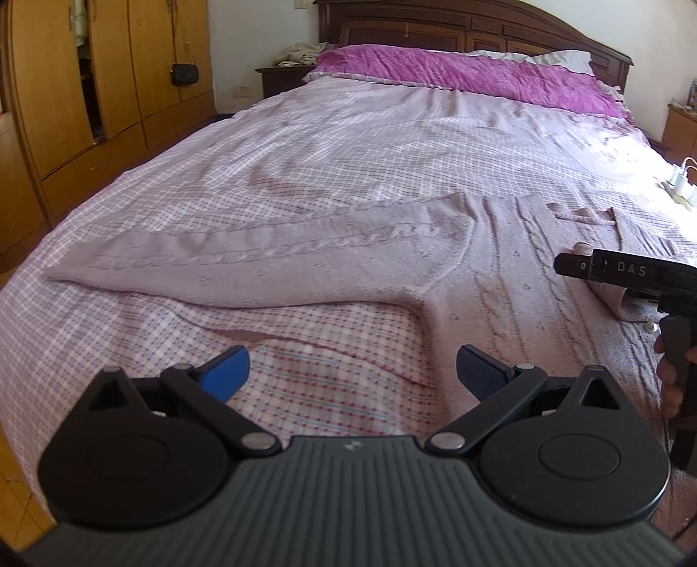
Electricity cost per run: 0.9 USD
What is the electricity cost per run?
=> The electricity cost per run is 0.9 USD.
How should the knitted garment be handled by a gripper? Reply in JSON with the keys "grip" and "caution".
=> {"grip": "pinch a fold of the fabric gently near the sleeve end or hem", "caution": "move slowly so the knit does not snag or stretch, and avoid picking up the bed cover beneath"}
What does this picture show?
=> A gripper is in front of a bed with a checked cover, where a pale pink knitted sweater is laid out with one sleeve stretched to the left, while a hand holds another black device at the right.
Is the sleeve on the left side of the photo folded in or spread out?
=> Spread out flat.
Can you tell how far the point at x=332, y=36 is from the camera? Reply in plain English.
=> Relative to the camera, the point at x=332, y=36 sits at a depth of 171.4 centimetres.
